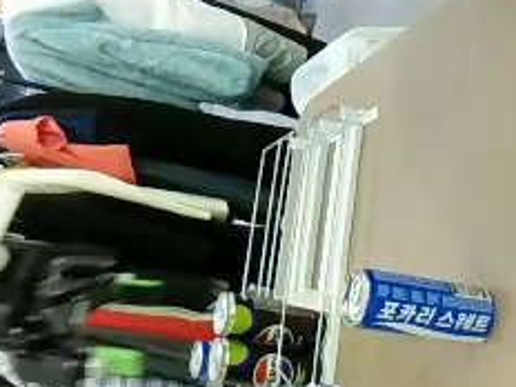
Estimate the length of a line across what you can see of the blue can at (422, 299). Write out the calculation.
True size ≈ 5.3 cm
Endpoints: (418, 334), (425, 277)
Apparent size = √((425 - 418)² + (334 - 277)²) = 57 px
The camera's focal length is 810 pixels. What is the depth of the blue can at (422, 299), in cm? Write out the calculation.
Depth = focal length × true size / apparent size = 810 × 5.3 / 57 = 75.3 cm
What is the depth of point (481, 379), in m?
0.71
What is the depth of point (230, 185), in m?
1.70
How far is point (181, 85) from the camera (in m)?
1.74
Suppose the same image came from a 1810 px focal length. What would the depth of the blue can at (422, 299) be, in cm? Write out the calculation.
Depth = focal length × true size / apparent size = 1810 × 5.3 / 57 = 168.3 cm
